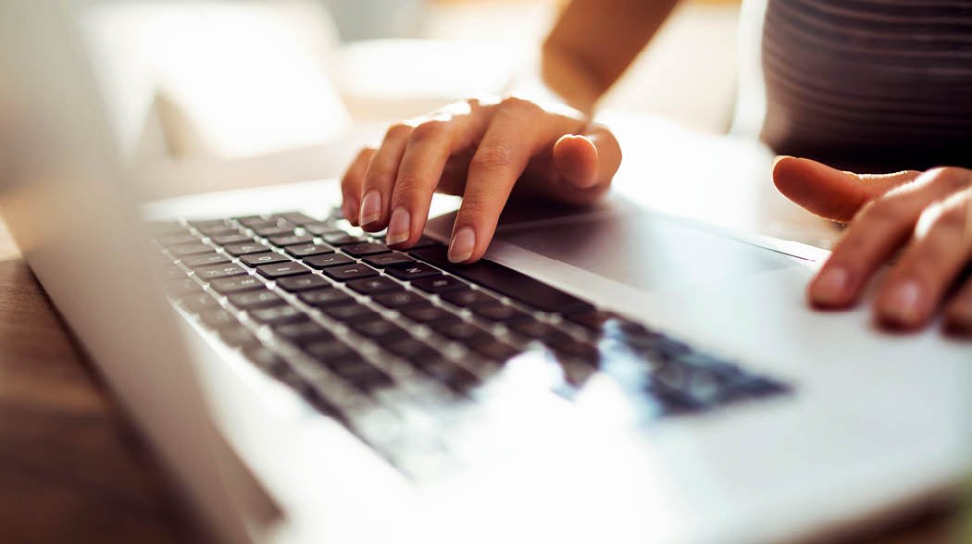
> Please compute the straight-line distance between the laptop keyboard seen at x=412, y=328 and the laptop trackpad seen at x=645, y=250. Measure in centimetres.
13.4
> Distance of the laptop keyboard from the lens? Measure in centimetres.
36.2
> What's the camera depth reading for the laptop trackpad? Measure in centimetres.
45.7
